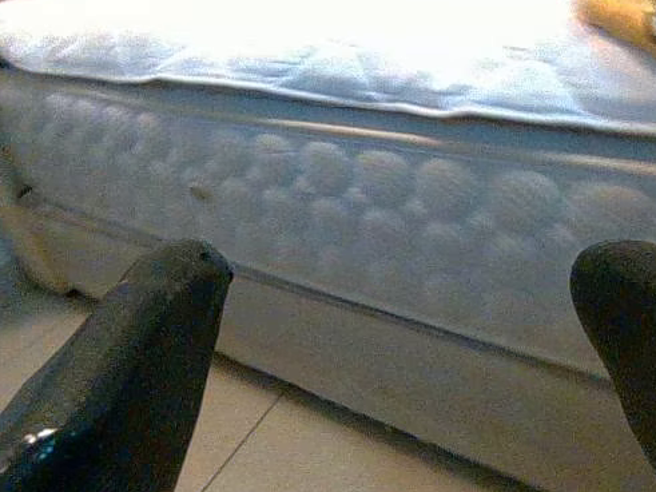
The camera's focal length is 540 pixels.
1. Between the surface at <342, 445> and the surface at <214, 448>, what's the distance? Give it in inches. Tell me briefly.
Around 7.5 inches.
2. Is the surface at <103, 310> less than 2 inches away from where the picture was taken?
no
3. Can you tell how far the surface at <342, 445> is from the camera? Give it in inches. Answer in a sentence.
It's roughly 30.3 inches from the lens.
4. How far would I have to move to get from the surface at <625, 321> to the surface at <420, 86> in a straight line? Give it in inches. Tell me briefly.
Approximately 15.2 inches.
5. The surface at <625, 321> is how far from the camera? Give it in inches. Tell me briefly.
3.3 inches, roughly.
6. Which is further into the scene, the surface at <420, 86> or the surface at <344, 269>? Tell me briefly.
the surface at <344, 269>
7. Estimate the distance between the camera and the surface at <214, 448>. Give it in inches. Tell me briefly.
32.1 inches from the camera.
